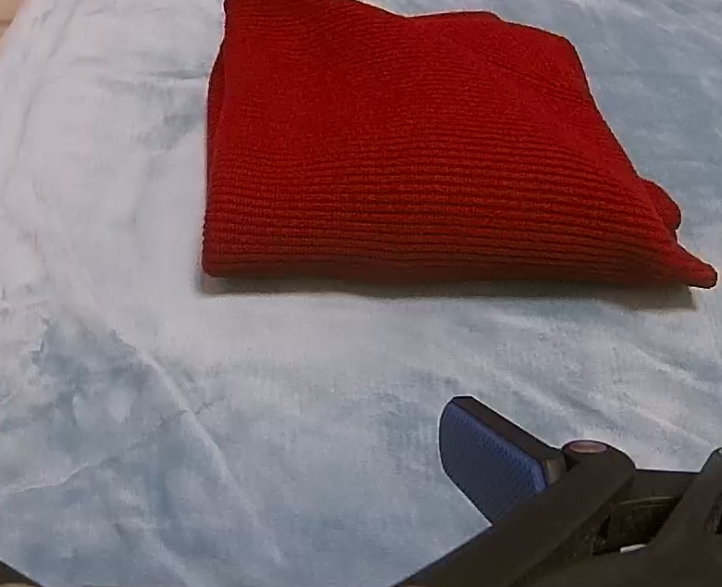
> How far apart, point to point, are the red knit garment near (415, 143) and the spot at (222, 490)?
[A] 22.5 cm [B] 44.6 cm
[A] 22.5 cm
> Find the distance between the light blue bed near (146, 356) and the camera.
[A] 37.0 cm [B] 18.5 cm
[A] 37.0 cm
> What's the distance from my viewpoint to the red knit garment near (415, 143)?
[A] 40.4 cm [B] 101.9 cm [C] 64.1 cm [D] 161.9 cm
[A] 40.4 cm
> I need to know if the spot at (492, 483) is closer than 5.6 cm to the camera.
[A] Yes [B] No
[B] No
